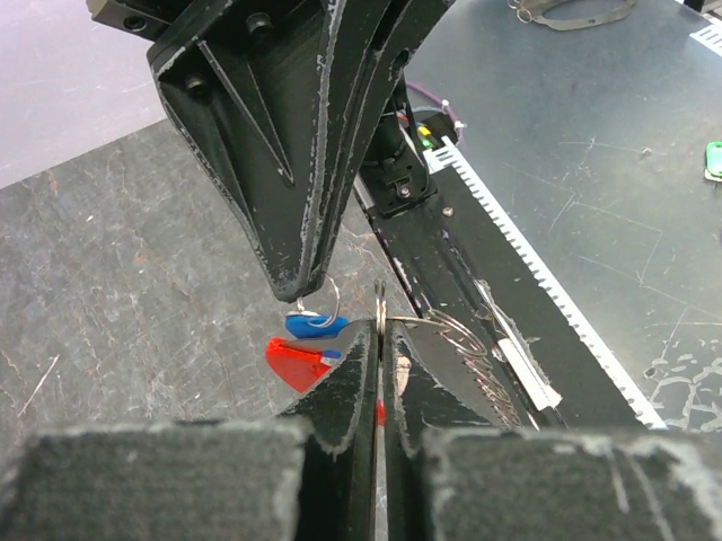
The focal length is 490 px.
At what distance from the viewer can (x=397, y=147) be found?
22.43 inches

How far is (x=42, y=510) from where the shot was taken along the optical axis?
0.102ft

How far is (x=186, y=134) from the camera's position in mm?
152

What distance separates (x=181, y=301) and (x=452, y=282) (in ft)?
0.974

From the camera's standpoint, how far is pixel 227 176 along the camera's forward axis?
157 mm

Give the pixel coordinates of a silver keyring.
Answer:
[380,308]

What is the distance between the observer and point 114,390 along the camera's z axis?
502 mm

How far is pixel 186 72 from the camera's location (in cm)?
15.1

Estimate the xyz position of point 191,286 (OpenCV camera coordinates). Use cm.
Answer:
(-18.8, 1.8, 55.4)

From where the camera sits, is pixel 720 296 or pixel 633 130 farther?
pixel 633 130

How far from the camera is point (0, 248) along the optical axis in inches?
26.32

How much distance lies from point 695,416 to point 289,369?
0.342 meters

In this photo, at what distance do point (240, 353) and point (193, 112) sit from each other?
36.7 cm

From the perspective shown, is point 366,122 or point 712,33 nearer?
point 366,122

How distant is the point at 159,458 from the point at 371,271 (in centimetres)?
47.5

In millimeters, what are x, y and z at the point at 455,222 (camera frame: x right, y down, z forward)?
(100, -51, 514)

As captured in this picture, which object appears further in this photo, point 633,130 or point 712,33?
point 712,33

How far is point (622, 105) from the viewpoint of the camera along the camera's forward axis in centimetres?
54.9
